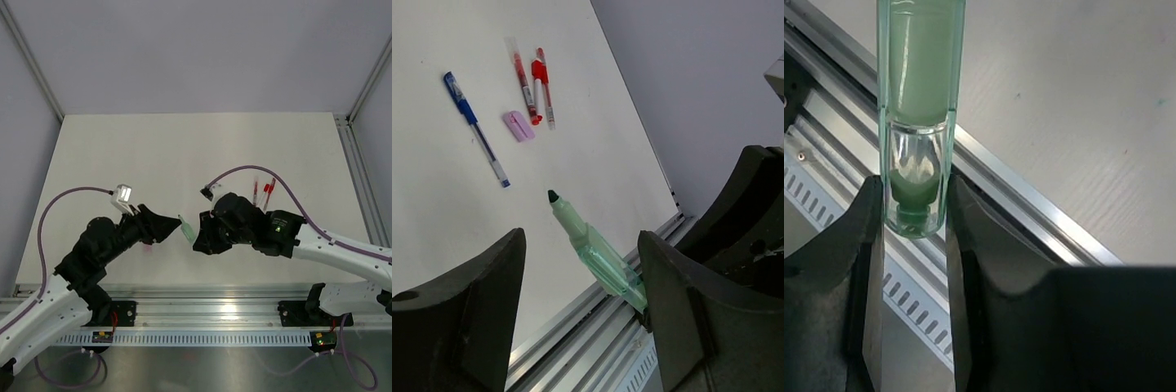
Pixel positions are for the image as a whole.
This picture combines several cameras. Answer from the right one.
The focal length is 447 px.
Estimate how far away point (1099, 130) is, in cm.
29.2
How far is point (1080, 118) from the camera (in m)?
0.30
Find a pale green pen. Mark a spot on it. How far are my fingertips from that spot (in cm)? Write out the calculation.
Where the fingertips would meet: pixel (917, 188), depth ≈ 14.9 cm
Pale green pen: pixel (919, 46), depth ≈ 12.9 cm
Ahead = object depth - fingertip depth = 12.9 - 14.9 = -2.0 cm
Right of the fingertips ≈ 0.1 cm
Down from the fingertips ≈ -4.4 cm
Distance = √(ahead² + right² + down²) = √((-2.0)² + 0.1² + (-4.4)²) = 4.8 cm
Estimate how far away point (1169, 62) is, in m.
0.27
